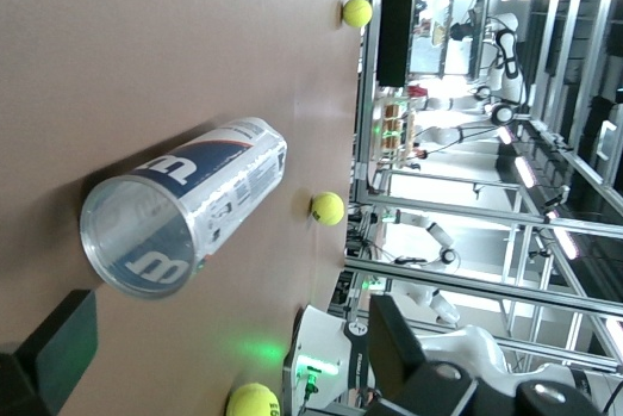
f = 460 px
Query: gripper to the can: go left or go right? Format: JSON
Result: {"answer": "left"}
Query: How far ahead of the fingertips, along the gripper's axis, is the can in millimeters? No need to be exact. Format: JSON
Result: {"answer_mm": 109}
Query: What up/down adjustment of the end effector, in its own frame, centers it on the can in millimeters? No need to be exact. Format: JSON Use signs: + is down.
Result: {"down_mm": -8}
